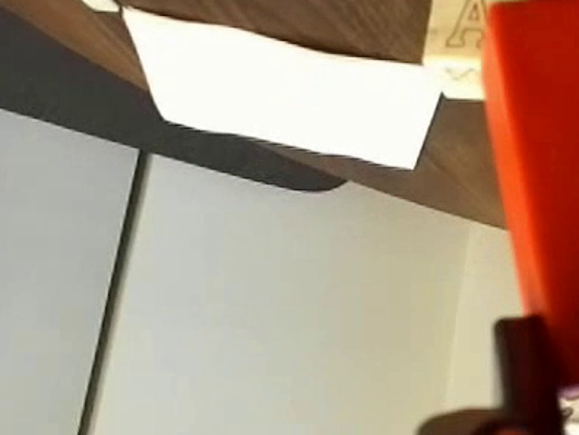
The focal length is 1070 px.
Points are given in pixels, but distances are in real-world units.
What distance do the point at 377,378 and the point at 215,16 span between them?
5.001 feet

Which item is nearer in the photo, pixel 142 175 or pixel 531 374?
pixel 531 374

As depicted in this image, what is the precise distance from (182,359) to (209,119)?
1.285 m

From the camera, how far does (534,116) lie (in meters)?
0.158

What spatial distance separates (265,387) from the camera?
1803mm

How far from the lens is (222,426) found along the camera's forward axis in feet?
5.816

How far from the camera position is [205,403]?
1.767 meters

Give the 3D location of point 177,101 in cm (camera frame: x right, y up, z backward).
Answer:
(-4.9, 5.2, -50.0)

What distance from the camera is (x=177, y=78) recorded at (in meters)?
0.472

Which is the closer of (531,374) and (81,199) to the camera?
(531,374)

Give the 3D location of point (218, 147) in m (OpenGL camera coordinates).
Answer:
(-0.100, 0.102, -1.625)

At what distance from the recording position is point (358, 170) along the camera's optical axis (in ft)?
1.806

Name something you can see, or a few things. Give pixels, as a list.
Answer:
- wooden cube [467,38]

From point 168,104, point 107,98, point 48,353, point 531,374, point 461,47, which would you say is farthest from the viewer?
point 48,353

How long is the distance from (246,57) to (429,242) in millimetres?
1523

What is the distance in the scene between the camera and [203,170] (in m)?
1.797

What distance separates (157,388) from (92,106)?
0.469 meters

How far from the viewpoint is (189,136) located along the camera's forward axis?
5.233 feet
